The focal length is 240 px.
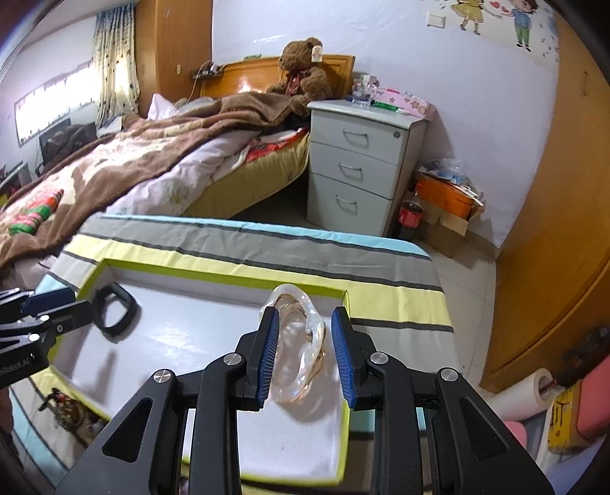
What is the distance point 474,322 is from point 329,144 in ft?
3.047

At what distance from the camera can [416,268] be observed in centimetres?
25.7

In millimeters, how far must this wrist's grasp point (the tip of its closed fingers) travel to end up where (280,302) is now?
58

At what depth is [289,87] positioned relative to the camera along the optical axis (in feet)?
2.956

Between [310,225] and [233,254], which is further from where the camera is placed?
[310,225]

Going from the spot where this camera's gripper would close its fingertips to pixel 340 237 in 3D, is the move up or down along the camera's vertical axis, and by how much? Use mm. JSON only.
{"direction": "up", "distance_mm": 60}

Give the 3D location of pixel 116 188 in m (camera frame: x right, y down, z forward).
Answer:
(-0.533, -0.194, 0.493)

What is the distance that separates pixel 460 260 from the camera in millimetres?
998

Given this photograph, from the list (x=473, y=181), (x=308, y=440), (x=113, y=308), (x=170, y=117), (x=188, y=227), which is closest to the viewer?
(x=308, y=440)

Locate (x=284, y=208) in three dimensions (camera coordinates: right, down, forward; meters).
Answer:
(-0.098, -0.241, 1.184)

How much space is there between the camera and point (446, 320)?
0.204m

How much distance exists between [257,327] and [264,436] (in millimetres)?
96

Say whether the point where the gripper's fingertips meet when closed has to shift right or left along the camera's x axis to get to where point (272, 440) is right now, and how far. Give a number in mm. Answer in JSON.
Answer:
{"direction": "left", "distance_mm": 23}

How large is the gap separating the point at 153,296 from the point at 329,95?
3.684ft

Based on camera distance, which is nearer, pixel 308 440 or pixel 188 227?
pixel 308 440

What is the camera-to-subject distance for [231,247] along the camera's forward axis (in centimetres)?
27.1

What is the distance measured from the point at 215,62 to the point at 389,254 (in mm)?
2205

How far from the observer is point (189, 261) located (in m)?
0.253

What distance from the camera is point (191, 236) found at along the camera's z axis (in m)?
0.283

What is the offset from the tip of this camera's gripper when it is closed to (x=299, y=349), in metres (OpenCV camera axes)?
(-0.004, 0.040, 0.053)

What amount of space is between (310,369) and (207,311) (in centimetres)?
11.7

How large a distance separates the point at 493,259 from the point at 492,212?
0.279 m

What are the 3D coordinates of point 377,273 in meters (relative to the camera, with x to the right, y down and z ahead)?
(0.082, 0.020, 0.250)

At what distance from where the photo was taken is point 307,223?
3.743 ft

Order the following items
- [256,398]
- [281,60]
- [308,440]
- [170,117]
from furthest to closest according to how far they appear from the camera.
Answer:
[170,117] > [281,60] > [308,440] > [256,398]

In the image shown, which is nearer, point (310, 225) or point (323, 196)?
point (323, 196)

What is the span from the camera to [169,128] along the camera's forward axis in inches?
36.24
